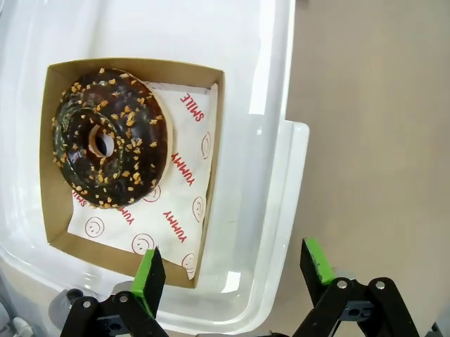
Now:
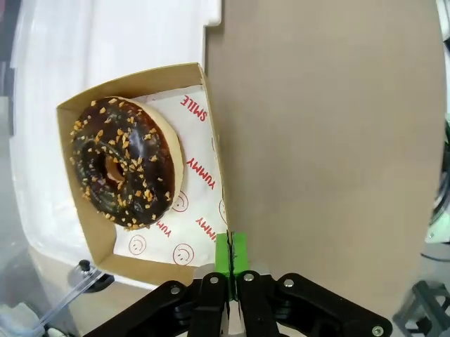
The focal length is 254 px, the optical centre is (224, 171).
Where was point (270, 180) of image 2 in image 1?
[350, 195]
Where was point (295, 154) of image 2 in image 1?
[382, 166]
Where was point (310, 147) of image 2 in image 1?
[398, 158]
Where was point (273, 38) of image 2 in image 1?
[371, 19]
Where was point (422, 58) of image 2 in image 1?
out of view
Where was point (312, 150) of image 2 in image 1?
[399, 162]
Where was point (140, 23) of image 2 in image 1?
out of view
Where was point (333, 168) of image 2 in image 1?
[414, 186]
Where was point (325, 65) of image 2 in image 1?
[419, 66]
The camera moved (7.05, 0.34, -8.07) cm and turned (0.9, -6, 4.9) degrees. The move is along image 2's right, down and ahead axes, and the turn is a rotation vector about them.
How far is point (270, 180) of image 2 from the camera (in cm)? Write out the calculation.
Same point in image 1: (350, 195)
Lens distortion: too large to triangulate
Estimated depth ≈ 24.7 cm
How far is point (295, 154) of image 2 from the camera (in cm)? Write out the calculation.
Same point in image 1: (382, 166)
Lens distortion: too large to triangulate
Estimated depth ≈ 23.8 cm
